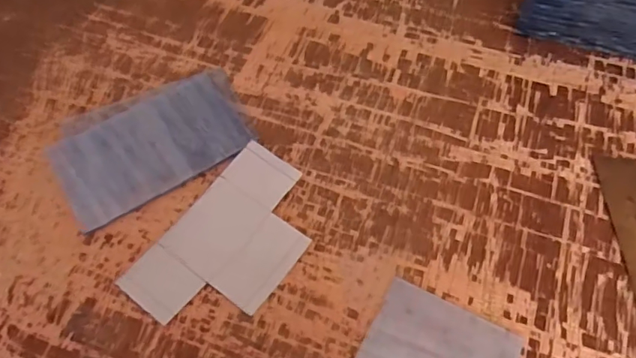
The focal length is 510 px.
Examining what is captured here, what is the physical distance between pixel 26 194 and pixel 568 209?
1.583ft

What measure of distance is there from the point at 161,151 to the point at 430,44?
0.311 m

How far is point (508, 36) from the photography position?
57.2cm

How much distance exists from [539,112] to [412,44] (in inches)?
6.01

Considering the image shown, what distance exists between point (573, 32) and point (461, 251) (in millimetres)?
304

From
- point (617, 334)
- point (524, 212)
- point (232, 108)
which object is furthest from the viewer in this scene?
point (232, 108)

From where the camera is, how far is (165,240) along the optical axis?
1.429 feet

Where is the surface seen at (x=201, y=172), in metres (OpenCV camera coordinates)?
(-0.107, -0.006, 0.468)

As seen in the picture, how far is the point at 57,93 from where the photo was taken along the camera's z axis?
52.6 cm

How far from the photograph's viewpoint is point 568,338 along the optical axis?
1.272ft

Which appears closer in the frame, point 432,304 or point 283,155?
point 432,304

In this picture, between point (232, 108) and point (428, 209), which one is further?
point (232, 108)

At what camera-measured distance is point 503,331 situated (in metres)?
0.389

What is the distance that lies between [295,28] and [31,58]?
11.52 inches

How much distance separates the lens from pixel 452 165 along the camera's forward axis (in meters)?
0.476

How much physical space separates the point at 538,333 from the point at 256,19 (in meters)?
0.433

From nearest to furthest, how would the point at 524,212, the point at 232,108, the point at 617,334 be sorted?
the point at 617,334 < the point at 524,212 < the point at 232,108

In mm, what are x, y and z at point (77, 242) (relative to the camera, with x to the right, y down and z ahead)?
(-205, 54, 434)

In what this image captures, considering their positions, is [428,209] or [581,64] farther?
[581,64]

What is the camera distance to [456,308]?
40.0 centimetres

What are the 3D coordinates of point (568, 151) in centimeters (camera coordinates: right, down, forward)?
(23.7, -2.6, 48.5)

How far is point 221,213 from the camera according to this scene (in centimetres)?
44.3

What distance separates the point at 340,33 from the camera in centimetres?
57.7
